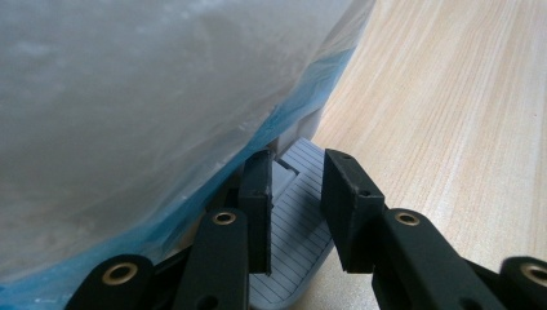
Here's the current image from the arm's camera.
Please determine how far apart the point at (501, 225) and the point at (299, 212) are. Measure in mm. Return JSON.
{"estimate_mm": 93}
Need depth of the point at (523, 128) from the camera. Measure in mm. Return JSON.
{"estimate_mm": 154}
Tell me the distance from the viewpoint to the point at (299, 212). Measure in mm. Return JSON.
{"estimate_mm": 96}
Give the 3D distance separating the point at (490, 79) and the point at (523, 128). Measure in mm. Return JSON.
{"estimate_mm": 42}
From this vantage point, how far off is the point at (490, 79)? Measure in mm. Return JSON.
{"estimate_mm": 178}
